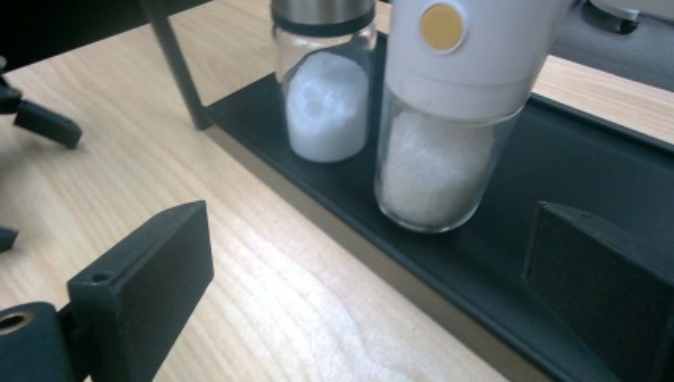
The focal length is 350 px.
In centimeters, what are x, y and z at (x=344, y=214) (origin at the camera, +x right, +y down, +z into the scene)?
(0.4, 1.3, 19.0)

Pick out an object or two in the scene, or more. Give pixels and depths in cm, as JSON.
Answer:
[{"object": "grinder", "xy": [441, 128], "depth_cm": 14.0}, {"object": "shaker", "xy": [325, 96], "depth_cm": 18.6}]

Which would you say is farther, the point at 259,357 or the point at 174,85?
the point at 174,85

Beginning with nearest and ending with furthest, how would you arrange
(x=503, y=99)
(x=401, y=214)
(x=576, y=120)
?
(x=503, y=99) < (x=401, y=214) < (x=576, y=120)

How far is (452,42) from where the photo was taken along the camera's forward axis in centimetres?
11.6

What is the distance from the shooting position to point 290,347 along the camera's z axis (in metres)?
0.146

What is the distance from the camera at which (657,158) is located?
0.222 m

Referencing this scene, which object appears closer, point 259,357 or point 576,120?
point 259,357

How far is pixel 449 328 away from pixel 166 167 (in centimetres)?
18.6

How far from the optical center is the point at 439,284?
0.530 ft

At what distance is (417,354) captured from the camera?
144mm

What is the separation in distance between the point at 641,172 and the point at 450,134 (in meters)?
0.166

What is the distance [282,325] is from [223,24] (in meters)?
0.343

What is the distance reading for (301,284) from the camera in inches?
6.55

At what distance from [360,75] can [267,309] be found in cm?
12.7

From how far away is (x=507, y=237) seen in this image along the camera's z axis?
0.183 m

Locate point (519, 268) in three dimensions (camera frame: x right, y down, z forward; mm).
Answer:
(91, 38, 171)

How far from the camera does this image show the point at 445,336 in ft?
0.488
